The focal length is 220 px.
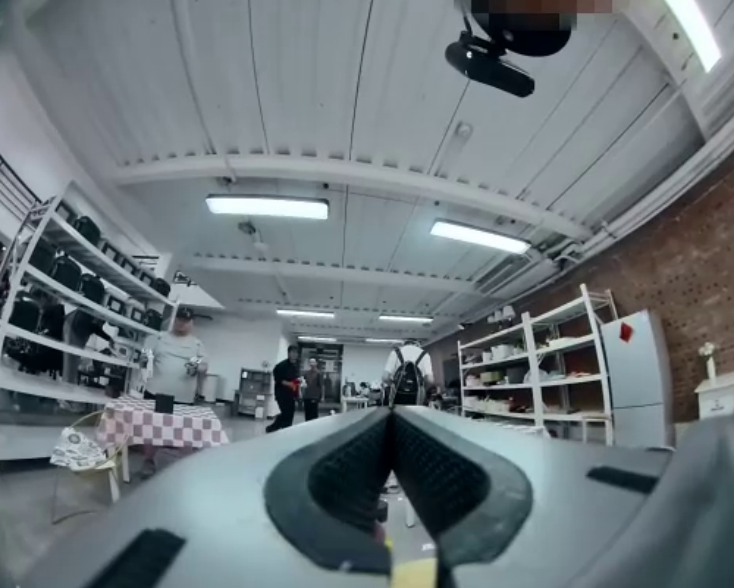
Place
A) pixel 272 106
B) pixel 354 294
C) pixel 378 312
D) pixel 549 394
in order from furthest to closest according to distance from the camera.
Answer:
1. pixel 378 312
2. pixel 354 294
3. pixel 549 394
4. pixel 272 106

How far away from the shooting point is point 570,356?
7.773 ft

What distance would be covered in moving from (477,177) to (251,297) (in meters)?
5.027

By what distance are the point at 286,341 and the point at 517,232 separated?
5.405 meters

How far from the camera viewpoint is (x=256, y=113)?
1410 mm

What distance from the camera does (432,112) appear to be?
1359 mm

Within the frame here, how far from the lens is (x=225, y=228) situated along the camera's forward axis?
279.1 centimetres

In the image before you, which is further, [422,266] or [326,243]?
[422,266]

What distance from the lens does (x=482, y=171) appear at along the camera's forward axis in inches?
69.98

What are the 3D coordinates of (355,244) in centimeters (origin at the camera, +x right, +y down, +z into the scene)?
(-16.0, -69.7, 310.1)

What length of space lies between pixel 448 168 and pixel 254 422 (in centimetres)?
593.3

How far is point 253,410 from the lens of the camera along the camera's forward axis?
5.015 m

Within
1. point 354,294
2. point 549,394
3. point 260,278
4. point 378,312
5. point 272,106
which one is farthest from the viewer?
point 378,312

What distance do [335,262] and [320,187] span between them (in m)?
1.523

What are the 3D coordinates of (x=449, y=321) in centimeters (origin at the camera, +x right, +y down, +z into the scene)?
(204.6, 67.8, 521.0)

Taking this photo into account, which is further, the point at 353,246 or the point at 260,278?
the point at 260,278

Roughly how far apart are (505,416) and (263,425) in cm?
493.7

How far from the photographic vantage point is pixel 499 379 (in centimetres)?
327.7

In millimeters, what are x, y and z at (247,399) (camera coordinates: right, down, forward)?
(-3108, 2669, 5078)

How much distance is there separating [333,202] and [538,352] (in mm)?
3209

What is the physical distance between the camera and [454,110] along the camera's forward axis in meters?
1.313

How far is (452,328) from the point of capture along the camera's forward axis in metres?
5.414
